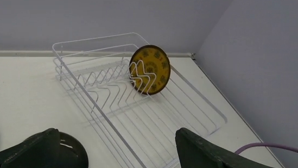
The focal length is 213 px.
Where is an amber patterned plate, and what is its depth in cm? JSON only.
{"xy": [150, 70], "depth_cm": 64.8}
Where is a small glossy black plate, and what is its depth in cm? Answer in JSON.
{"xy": [67, 162], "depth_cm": 45.1}
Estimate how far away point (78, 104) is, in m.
0.57
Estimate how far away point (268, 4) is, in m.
0.72
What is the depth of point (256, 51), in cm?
77.6
